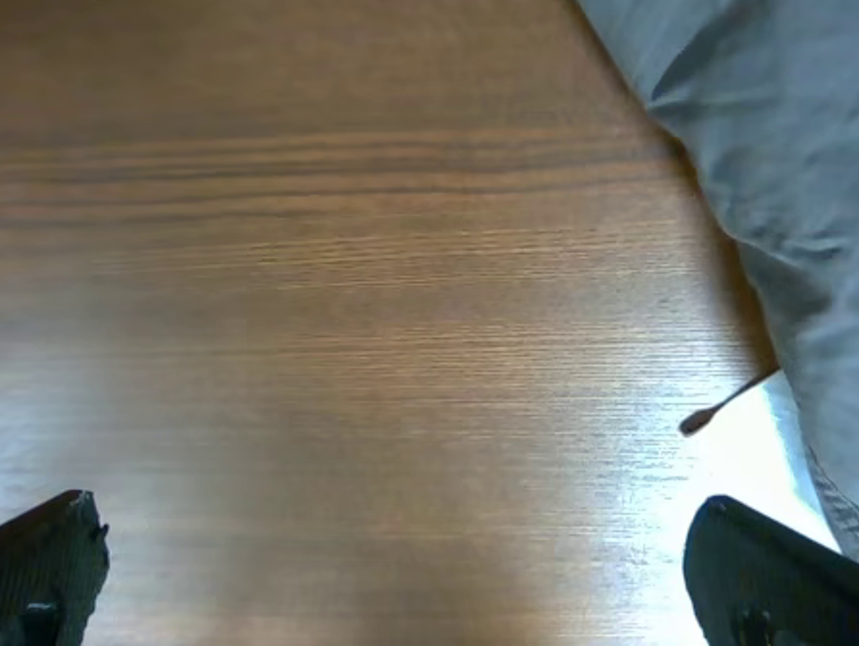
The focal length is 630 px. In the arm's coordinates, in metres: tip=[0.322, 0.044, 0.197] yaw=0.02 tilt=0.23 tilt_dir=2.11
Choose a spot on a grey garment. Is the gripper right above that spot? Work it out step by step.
Grey garment: pixel (821, 64)
Going straight down, the gripper lands at: (447, 271)
Error right in the picture ≈ 0.126 m
Error up in the picture ≈ 0.085 m
Picture right, in the arm's axes = (cos(yaw), sin(yaw)) = (cos(0.02), sin(0.02)) = (1.000, 0.020)
Picture up, in the arm's axes = (-sin(yaw), cos(yaw)) = (-0.020, 1.000)
Move = error right × picture right + error up × picture up = 0.126 × (1.000, 0.020) + 0.085 × (-0.020, 1.000) = (0.124, 0.088) m
New position = tip + move = (0.322, 0.044) + (0.124, 0.088) = (0.446, 0.132) m
Distance to move = √(0.124² + 0.088²) = 0.152 m
Lined up (within 0.02 m)? 0.152 ≥ 0.02, so no
